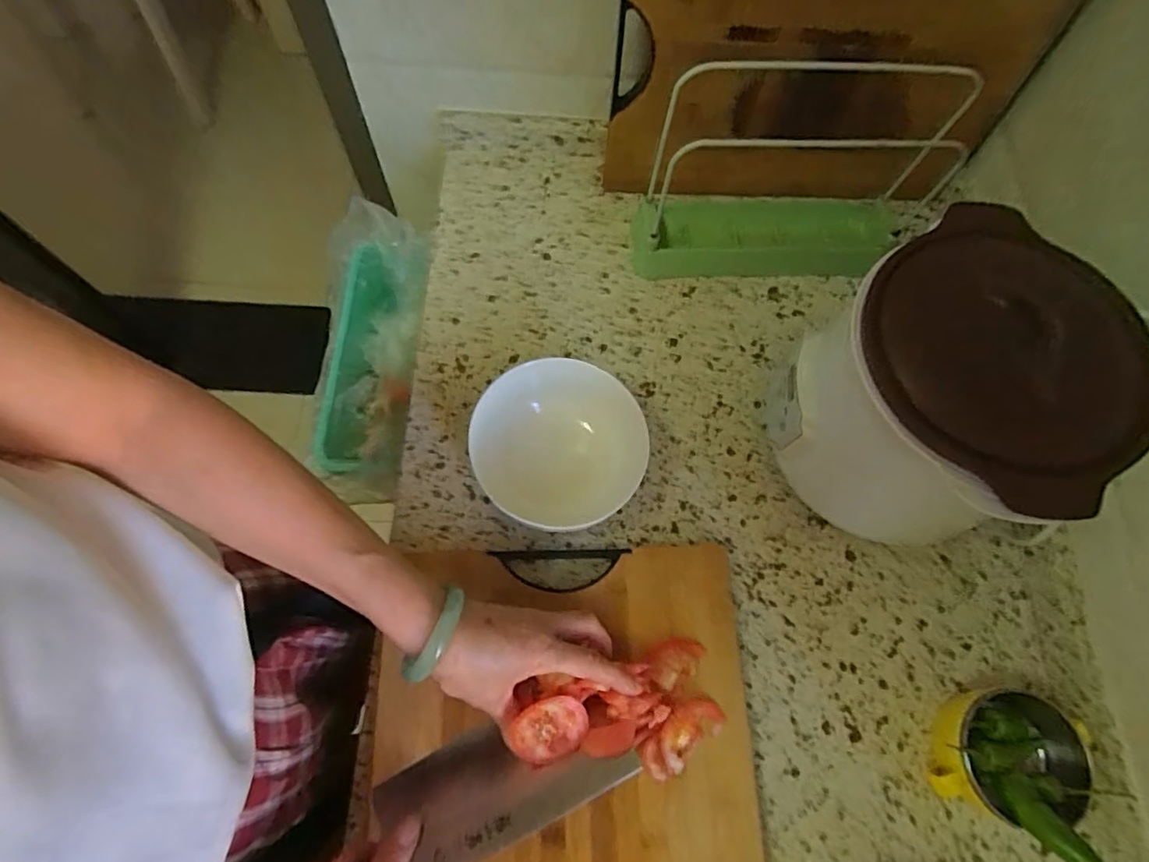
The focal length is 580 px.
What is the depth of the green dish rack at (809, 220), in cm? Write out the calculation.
Endpoints: (652, 163), (964, 163)
Physical size: about 30.4 cm
Size in pixels = 964 - 652 = 312 px
Distance = focal length * physical size / size in pixels = 580 * 30.4 / 312 = 56.5 cm
